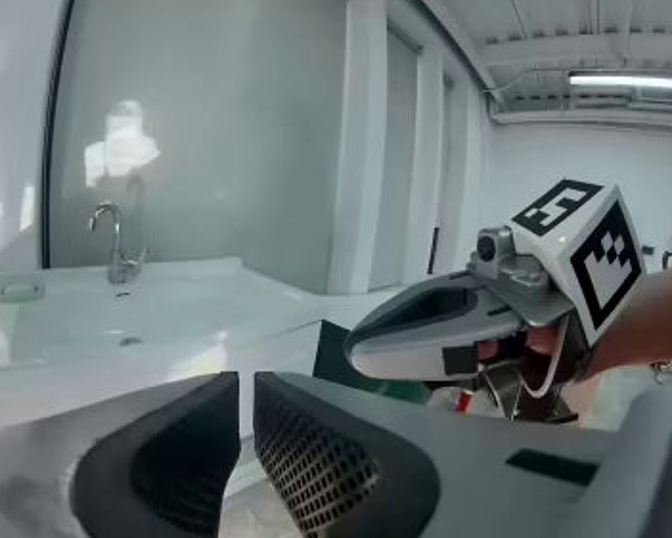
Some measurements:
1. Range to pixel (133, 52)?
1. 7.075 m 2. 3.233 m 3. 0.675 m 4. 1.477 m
3.
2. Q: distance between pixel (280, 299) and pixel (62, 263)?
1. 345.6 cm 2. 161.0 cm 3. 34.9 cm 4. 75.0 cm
4.
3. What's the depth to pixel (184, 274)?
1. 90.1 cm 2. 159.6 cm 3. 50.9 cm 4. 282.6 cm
1.
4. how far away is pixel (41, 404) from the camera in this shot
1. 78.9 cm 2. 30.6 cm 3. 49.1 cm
2.
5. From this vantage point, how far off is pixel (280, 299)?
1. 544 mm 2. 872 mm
2.
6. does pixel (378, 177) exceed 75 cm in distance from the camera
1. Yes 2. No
1.
